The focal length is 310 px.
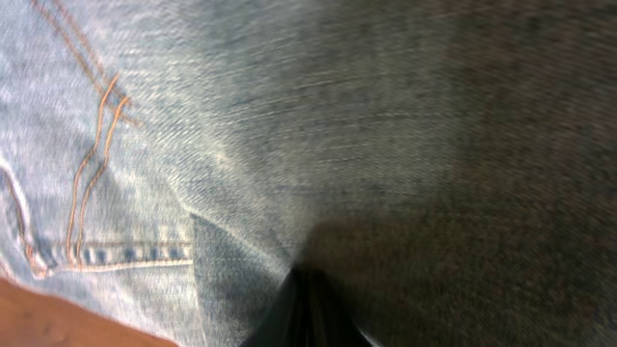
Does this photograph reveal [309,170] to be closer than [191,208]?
Yes

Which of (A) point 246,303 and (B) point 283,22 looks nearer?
(B) point 283,22

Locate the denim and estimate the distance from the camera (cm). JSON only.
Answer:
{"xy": [288, 115], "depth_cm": 9.9}

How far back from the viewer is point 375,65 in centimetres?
8.4

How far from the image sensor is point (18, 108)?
0.523 ft

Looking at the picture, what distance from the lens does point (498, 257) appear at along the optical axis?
0.08 metres

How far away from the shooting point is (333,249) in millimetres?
102

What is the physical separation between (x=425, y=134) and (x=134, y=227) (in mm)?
129

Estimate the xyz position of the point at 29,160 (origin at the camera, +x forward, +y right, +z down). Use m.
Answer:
(0.170, -0.151, -0.006)

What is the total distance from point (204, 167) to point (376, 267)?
0.07 metres

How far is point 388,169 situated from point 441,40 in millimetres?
35

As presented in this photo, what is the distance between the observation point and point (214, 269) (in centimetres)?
12.5

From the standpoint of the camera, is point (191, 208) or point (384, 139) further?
point (191, 208)

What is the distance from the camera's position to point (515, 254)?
0.08 metres

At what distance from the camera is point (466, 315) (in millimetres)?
88

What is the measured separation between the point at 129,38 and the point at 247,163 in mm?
66

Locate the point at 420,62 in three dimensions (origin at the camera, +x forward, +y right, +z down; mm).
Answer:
(79, 29, -28)

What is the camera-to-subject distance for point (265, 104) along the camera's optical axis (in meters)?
0.10
